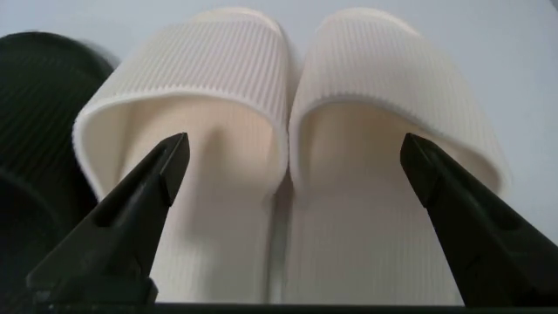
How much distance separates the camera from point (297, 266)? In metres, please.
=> ~0.172 metres.
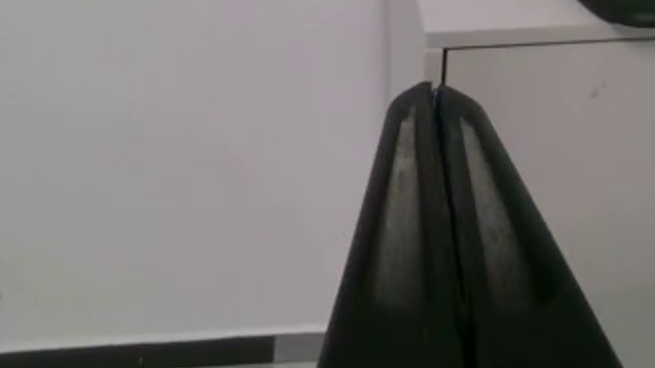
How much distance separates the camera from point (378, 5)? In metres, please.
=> ~0.653 metres.
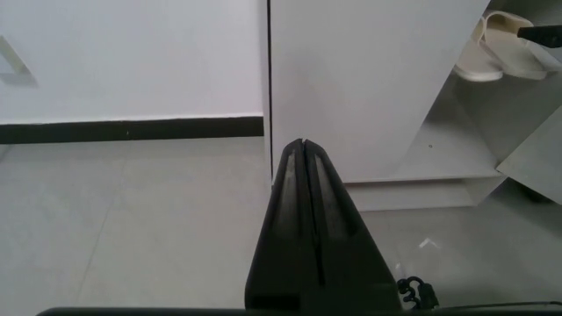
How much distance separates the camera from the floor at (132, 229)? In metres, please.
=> ~0.691 metres.
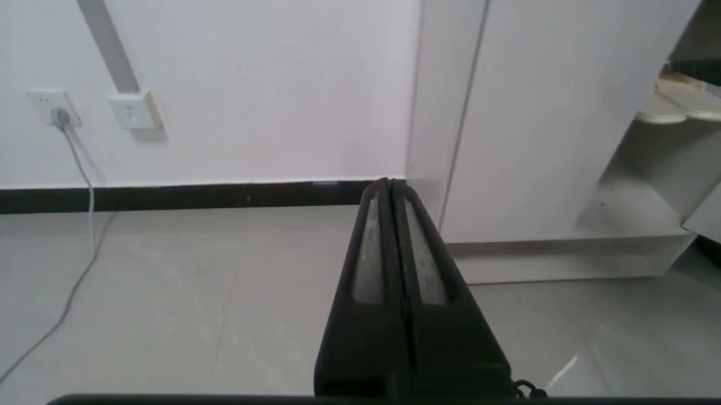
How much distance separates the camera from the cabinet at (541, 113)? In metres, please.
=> ~0.528 metres.
